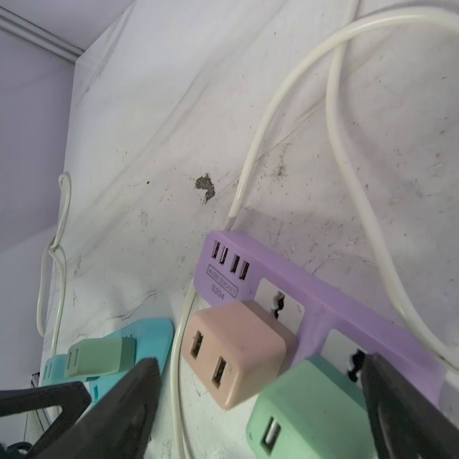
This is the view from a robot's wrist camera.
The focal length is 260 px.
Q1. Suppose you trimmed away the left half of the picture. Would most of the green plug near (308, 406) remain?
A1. yes

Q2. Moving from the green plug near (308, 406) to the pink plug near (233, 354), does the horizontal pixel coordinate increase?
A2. no

